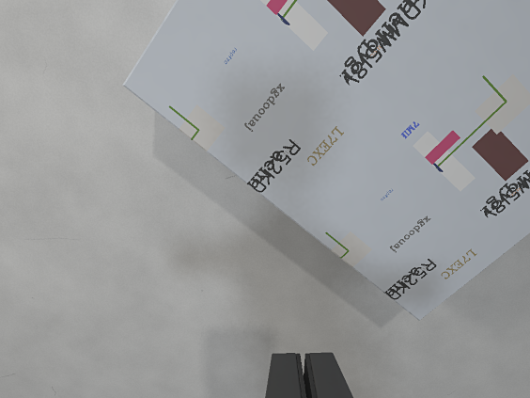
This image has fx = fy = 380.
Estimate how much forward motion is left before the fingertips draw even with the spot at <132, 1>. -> 14 cm
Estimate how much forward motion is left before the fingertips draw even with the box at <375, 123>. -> 9 cm
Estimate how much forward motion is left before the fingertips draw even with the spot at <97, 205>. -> 14 cm
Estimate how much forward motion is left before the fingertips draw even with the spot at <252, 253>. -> 13 cm
